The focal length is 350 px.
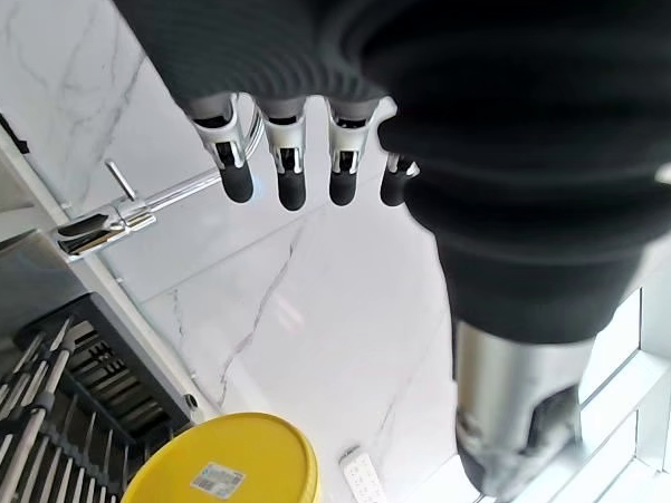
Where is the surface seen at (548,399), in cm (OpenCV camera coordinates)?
(4.0, 2.8, 6.4)

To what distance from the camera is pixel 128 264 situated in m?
0.540

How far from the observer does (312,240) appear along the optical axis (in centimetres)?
67.5

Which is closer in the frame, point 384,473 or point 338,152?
point 338,152

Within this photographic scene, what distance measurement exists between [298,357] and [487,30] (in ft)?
2.339

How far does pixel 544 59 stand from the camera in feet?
0.147

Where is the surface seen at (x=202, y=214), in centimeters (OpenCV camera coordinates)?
(-22.0, -6.0, 57.8)

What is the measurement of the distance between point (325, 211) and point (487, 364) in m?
0.621

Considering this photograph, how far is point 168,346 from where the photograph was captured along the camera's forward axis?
23.05 inches

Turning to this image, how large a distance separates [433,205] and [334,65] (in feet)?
0.108

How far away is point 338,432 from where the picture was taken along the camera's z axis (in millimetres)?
793

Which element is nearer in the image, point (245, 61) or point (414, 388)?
point (245, 61)

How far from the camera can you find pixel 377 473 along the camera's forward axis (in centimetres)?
87.9

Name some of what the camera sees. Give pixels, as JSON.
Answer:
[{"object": "yellow plate", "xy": [218, 474]}]

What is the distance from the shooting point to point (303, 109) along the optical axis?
0.129 meters

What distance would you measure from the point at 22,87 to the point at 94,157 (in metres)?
0.108

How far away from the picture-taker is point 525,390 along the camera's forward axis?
0.063m

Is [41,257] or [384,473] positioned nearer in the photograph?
[41,257]
